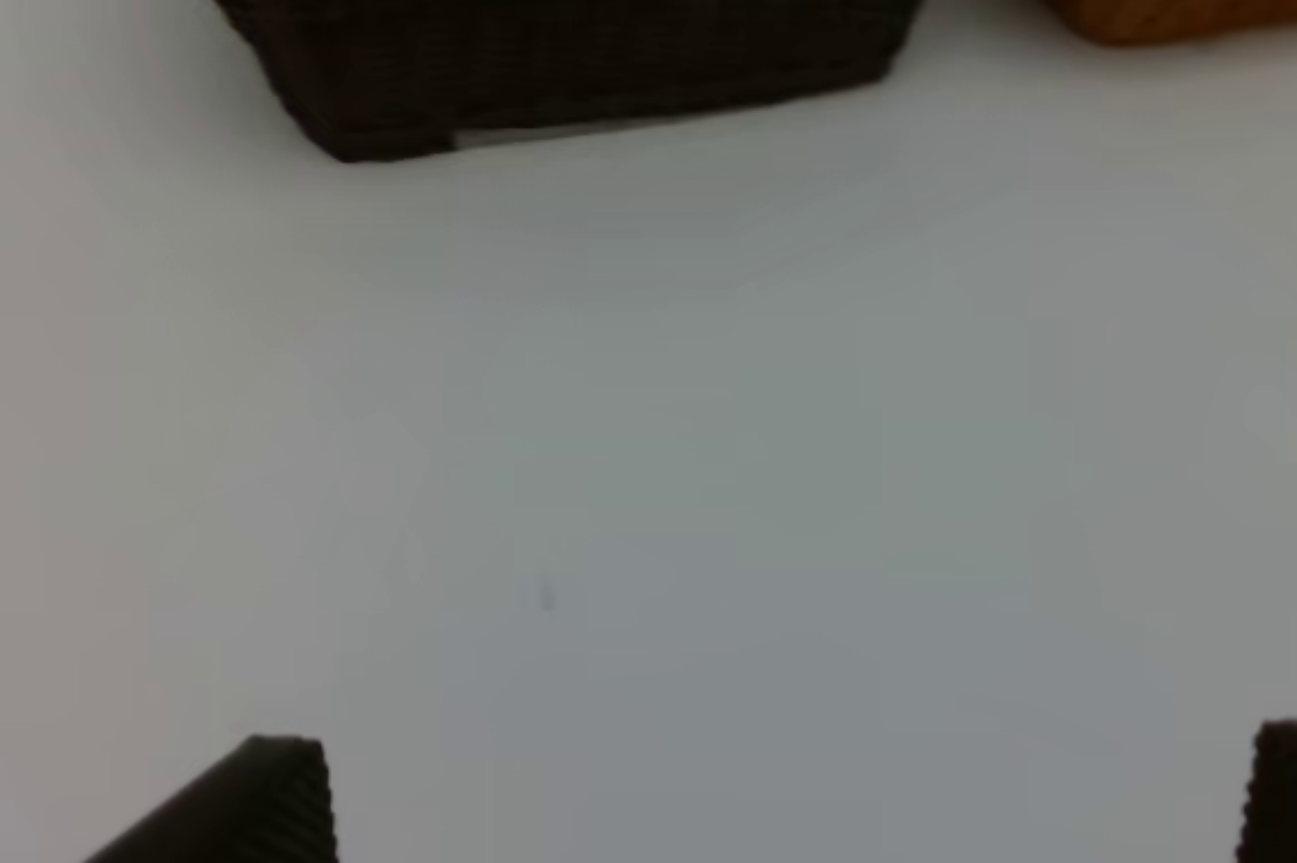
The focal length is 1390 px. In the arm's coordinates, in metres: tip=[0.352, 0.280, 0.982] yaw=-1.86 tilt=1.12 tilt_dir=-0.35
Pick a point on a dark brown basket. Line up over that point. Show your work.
Dark brown basket: pixel (409, 30)
Spot straight below the gripper: below the picture
Offset right in the picture ~ -0.088 m
Offset up in the picture ~ 0.327 m
Picture right, in the arm's axes = (cos(yaw), sin(yaw)) = (cos(-1.86), sin(-1.86)) = (-0.285, -0.958)
Picture up, in the arm's axes = (-sin(yaw), cos(yaw)) = (0.958, -0.285)
Move = offset right * picture right + offset up * picture up = -0.088 * (-0.285, -0.958) + 0.327 * (0.958, -0.285) = (0.338, -0.009) m
Goal = tip + move = (0.352, 0.280) + (0.338, -0.009) = (0.690, 0.271) m
Distance to move = sqrt(0.338**2 + (-0.009)**2) = 0.338 m
Lined up already (within 0.02 m)? 0.338 >= 0.02, so no
